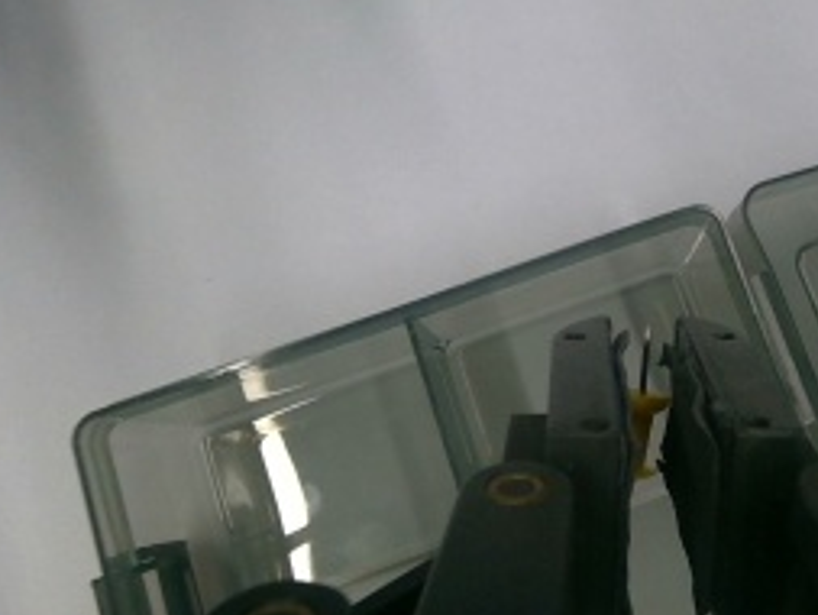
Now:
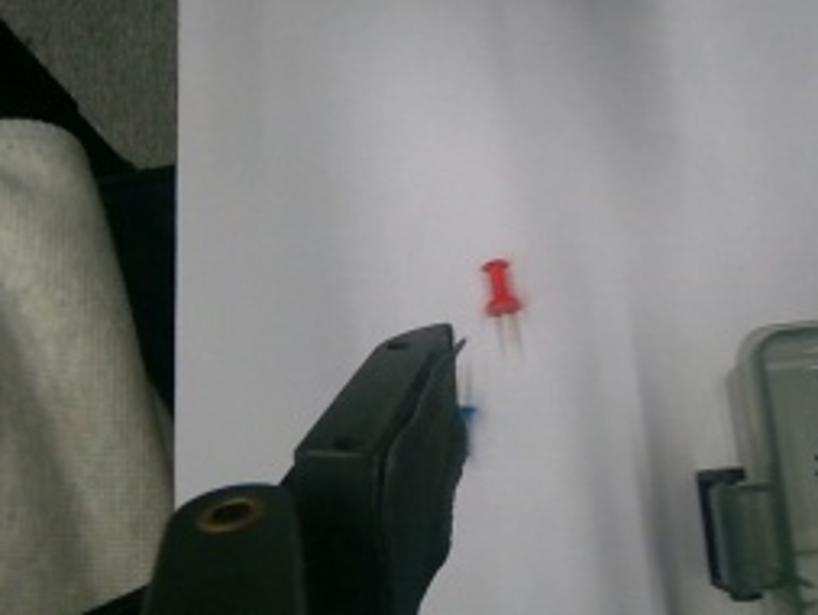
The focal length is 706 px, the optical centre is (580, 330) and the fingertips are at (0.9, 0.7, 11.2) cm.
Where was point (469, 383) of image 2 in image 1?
out of view
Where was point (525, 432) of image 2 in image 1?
out of view
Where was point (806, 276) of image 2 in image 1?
[262, 321]
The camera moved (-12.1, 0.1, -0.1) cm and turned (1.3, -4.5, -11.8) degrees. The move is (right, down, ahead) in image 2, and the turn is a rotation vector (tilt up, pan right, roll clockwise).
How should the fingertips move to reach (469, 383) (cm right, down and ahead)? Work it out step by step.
Match in image 1: out of view, so can't triangulate
Estimated depth ~ 18.0 cm
Right of the camera = (x - centre x) * depth / focal length = (469 - 580) * 18.0 / 706 = -2.8 cm
Down from the camera = (y - centre y) * depth / focal length = (383 - 330) * 18.0 / 706 = 1.4 cm
From the fingertips = (right, down, depth) - fingertips = (-2.8, 1.4, 18.0) - (0.9, 0.7, 11.2) = (-3.7, 0.7, 6.8) cm
Would closing now pinch that exact spot? no
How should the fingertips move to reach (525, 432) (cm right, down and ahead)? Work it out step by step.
Match in image 1: out of view, so can't triangulate
Estimated depth ~ 17.7 cm
Right of the camera = (x - centre x) * depth / focal length = (525 - 580) * 17.7 / 706 = -1.4 cm
Down from the camera = (y - centre y) * depth / focal length = (432 - 330) * 17.7 / 706 = 2.6 cm
From the fingertips = (right, down, depth) - fingertips = (-1.4, 2.6, 17.7) - (0.9, 0.7, 11.2) = (-2.3, 1.9, 6.5) cm
Would closing now pinch that exact spot? no
